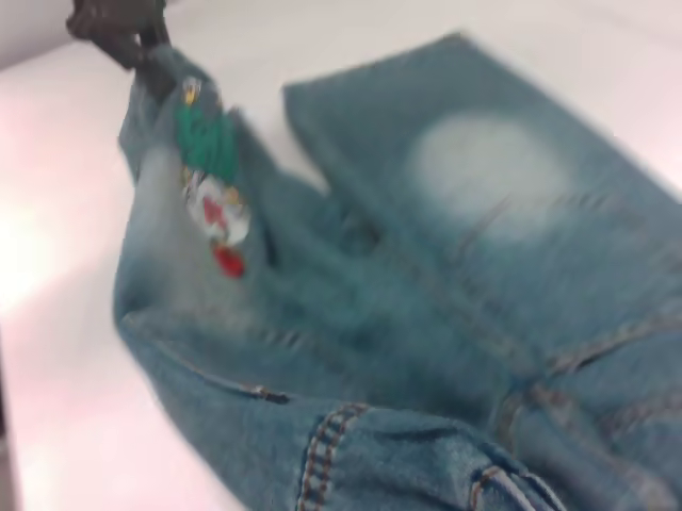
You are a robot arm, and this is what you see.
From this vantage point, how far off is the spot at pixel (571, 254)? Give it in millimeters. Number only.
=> 384
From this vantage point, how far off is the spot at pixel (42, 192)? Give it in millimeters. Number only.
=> 562
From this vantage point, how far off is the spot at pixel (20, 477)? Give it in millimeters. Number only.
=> 348
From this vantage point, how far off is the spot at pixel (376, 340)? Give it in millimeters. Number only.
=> 366
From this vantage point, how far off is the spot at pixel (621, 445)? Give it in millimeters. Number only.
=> 295
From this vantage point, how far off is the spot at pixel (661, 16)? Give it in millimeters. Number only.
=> 556
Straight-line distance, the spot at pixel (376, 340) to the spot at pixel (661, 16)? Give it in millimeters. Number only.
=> 404
